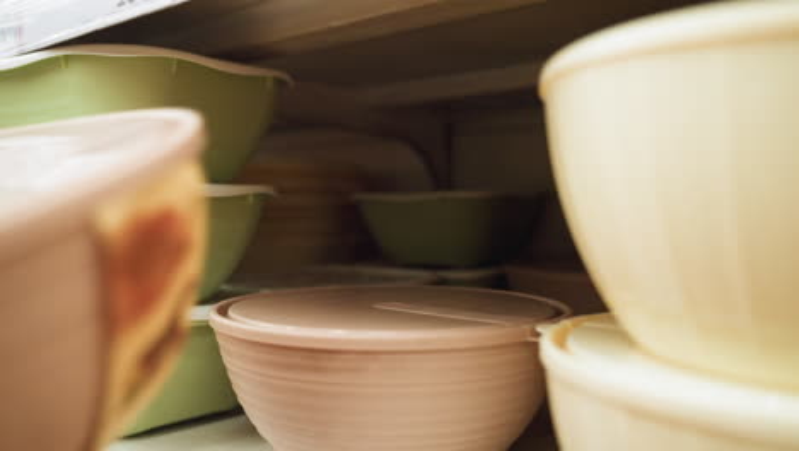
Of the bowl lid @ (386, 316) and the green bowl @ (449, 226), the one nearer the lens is the bowl lid.
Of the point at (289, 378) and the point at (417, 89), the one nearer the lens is the point at (289, 378).
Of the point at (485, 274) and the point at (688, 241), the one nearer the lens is the point at (688, 241).
